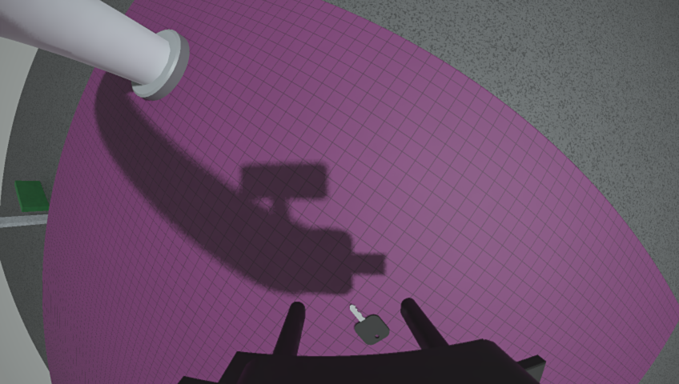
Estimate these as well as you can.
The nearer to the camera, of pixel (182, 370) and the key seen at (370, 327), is the key seen at (370, 327).
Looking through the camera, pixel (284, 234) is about 24.3 cm away.
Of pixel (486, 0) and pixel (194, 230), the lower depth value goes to pixel (194, 230).
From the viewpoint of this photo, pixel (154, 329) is 27.9 cm away.
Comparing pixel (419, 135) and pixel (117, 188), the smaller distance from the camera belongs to pixel (419, 135).
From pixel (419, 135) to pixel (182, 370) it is 39.6 cm.
